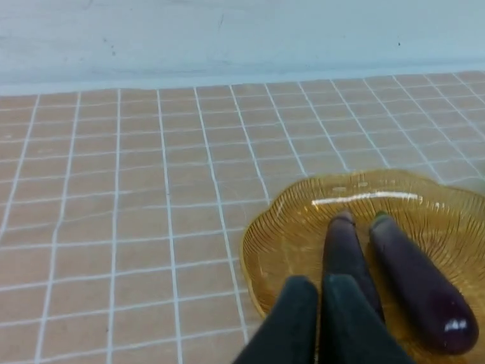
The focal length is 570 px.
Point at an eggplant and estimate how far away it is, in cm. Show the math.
Position in the image: (431, 299)
Edges: (398, 299), (439, 270)
Size in pixels = sqrt((439 - 398)^2 + (299 - 270)^2) = 50 px
True size: about 3.8 cm
Depth = focal length * true size / size in pixels = 570 * 3.8 / 50 = 43.3 cm
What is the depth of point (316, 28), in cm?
79.8
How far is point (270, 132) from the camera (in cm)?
67.9
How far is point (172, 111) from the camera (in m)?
0.71
